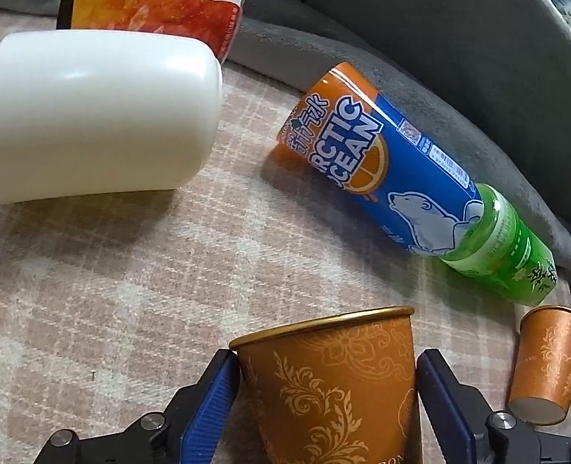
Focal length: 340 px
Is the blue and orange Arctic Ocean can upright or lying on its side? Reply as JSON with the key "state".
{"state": "lying on its side"}
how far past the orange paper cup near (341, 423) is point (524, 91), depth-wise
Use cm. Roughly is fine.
It's 15 cm farther away.
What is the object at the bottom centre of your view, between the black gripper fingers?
a brown cup with a gold floral pattern
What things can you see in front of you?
I see two brown patterned cups, a blue and orange Arctic Ocean can, a green container, a white cylindrical object and part of a red and orange item on a checked cloth, with grey fabric behind.
